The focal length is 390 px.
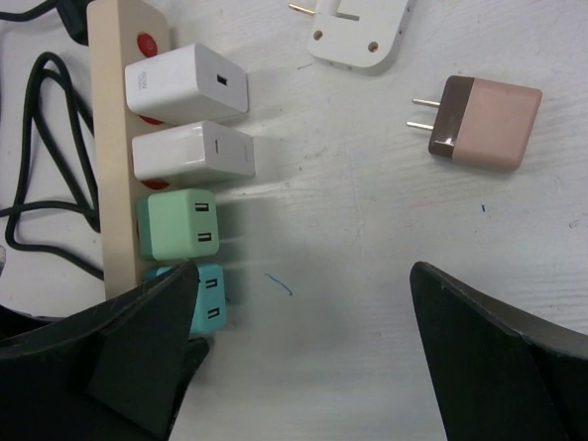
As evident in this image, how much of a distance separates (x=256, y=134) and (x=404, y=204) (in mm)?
111

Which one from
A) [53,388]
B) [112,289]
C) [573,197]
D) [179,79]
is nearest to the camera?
[53,388]

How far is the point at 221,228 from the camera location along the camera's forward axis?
28.2 centimetres

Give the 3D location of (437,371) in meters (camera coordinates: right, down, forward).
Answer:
(0.045, 0.047, 0.118)

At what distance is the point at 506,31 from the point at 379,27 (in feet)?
0.22

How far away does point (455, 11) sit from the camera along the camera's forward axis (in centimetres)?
21.4

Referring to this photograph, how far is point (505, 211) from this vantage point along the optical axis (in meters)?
0.20

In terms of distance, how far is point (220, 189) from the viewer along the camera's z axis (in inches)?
11.09

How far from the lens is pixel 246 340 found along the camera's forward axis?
274 millimetres

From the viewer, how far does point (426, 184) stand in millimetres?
221

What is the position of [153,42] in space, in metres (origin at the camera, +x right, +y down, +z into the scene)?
(-0.096, -0.122, 0.269)

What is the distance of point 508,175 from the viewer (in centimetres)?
20.3

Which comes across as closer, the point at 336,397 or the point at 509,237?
the point at 509,237

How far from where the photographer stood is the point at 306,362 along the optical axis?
254 millimetres

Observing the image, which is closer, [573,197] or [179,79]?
[573,197]

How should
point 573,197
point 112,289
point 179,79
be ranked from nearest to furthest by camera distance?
1. point 573,197
2. point 179,79
3. point 112,289

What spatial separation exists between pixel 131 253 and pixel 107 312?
15.8 centimetres

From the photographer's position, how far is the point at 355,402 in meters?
0.24

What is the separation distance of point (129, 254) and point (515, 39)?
0.25 metres

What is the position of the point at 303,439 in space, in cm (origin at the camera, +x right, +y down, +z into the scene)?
(0.7, 14.6, 25.6)

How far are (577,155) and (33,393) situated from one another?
0.761 ft

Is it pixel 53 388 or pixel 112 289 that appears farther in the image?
pixel 112 289

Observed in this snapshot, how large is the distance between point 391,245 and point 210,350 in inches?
6.09
